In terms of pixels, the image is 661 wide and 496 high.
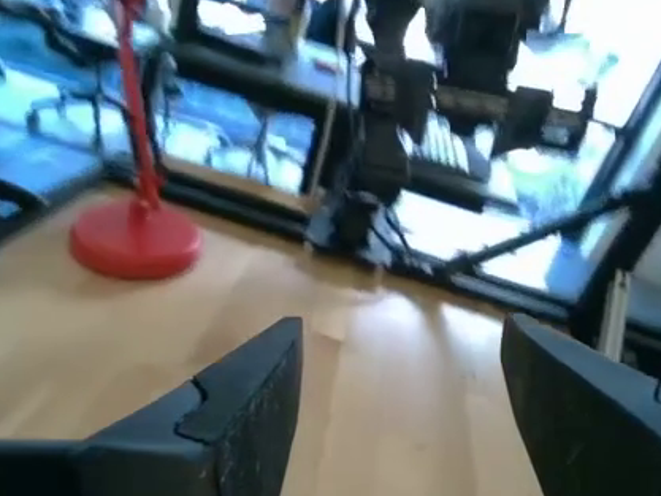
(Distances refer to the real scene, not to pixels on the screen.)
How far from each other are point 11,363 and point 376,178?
45.3cm

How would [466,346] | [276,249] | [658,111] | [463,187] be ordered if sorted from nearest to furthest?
1. [466,346]
2. [276,249]
3. [463,187]
4. [658,111]

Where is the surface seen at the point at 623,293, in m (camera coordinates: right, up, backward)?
(0.401, -0.063, -0.690)

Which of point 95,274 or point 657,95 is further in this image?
point 657,95

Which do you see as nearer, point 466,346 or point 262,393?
point 262,393

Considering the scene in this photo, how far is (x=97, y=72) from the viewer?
3341 millimetres

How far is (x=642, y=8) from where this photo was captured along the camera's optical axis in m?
2.840

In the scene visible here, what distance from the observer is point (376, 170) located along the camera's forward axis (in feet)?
2.231

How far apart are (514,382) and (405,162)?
0.620 metres

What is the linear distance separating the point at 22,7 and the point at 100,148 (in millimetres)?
1205

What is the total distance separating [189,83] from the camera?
1.051 meters

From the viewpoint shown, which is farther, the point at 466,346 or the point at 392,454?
the point at 466,346

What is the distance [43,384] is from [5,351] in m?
0.051

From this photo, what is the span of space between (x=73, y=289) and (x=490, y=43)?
45.7 centimetres

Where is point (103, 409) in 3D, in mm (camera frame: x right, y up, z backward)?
(-182, -130, -413)

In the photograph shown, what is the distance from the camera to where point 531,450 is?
0.091m

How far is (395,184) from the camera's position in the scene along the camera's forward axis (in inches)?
27.05

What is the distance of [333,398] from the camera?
0.496 meters

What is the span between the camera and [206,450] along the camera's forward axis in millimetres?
57

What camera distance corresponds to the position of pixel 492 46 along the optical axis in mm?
399

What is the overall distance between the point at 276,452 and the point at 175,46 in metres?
1.084

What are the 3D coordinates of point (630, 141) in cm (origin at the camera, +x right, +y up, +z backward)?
(183.5, 65.0, -308.6)

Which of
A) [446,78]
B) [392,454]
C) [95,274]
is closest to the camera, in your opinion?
[446,78]
